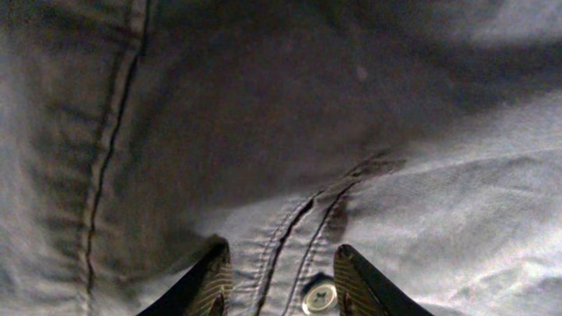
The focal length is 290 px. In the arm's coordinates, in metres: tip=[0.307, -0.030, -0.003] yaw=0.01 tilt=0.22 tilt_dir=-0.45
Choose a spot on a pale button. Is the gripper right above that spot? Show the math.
Pale button: at (318, 297)
Spot straight below the gripper: (278, 250)
Offset right in the image: about 0.017 m
Offset up in the image: about -0.031 m
Image right, in the arm's axes = (cos(yaw), sin(yaw)) = (cos(0.01), sin(0.01)) = (1.000, 0.010)
Image up, in the arm's axes = (-sin(yaw), cos(yaw)) = (-0.010, 1.000)
Move = offset right * image right + offset up * image up = 0.017 * (1.000, 0.010) + (-0.031) * (-0.010, 1.000) = (0.017, -0.031) m
New position = tip + move = (0.307, -0.030) + (0.017, -0.031) = (0.324, -0.061) m
Length of the move = sqrt(0.017^2 + (-0.031)^2) = 0.035 m
Lined up (within 0.02 m)? 0.035 >= 0.02, so no
